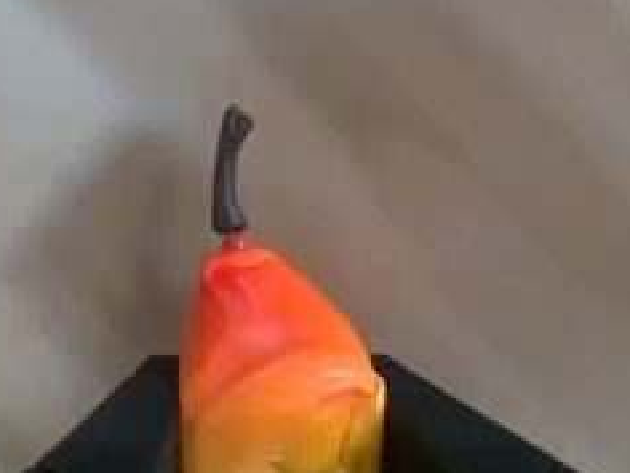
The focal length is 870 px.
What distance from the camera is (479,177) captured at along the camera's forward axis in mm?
118

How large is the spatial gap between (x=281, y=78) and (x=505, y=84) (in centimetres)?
2.9

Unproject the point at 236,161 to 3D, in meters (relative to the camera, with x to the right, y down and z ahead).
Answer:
(-0.011, -0.010, 0.118)

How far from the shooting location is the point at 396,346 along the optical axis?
0.408ft

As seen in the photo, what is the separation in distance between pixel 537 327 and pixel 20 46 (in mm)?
82

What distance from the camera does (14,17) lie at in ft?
0.38

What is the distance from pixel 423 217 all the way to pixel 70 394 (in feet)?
0.20

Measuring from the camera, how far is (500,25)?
0.11m

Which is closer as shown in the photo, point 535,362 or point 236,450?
point 236,450

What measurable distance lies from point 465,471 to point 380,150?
53 mm

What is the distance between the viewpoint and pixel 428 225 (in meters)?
0.12

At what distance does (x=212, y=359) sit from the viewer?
97 mm

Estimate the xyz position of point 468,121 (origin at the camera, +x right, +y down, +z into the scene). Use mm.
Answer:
(19, -15, 116)

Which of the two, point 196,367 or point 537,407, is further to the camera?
point 537,407

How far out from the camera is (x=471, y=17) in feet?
0.37

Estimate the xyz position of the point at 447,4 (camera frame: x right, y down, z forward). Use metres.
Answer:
(0.016, -0.030, 0.113)

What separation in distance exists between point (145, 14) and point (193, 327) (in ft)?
0.14

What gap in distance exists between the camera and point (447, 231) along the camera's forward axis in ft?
0.39

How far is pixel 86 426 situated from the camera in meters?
0.08

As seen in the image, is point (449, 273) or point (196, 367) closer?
point (196, 367)
